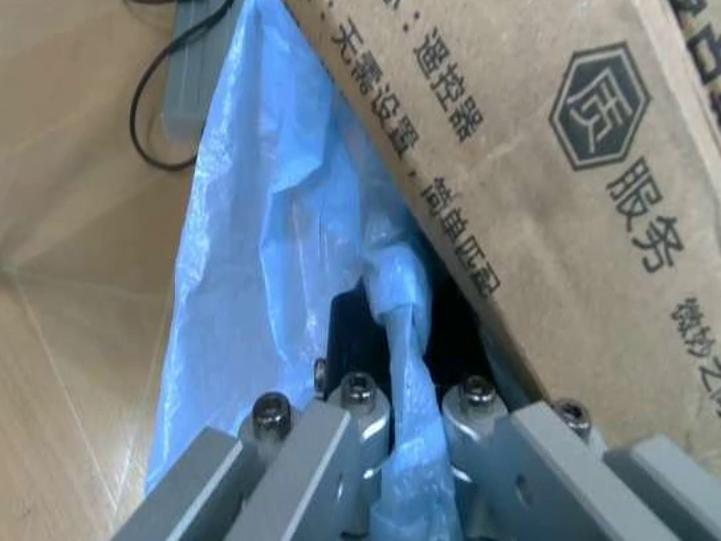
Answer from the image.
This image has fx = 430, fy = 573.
Guess how far pixel (108,288) is from the lens.
(A) 132 millimeters
(B) 557 millimeters
(C) 344 millimeters
(D) 213 millimeters
B
What's the straight distance from pixel (108,288) over to pixel (142,336)?
(A) 71 millimeters
(B) 143 millimeters
A
Where along the depth axis is pixel (73,422), counting from the camera?
(A) 497 millimeters
(B) 880 millimeters
(C) 2762 millimeters
(D) 1559 millimeters
A
For pixel (3,435) and pixel (81,68), which is farther from the camera?
(A) pixel (3,435)
(B) pixel (81,68)
B
Depth of pixel (146,288) from the viewer?
(A) 565 millimeters
(B) 1149 millimeters
A
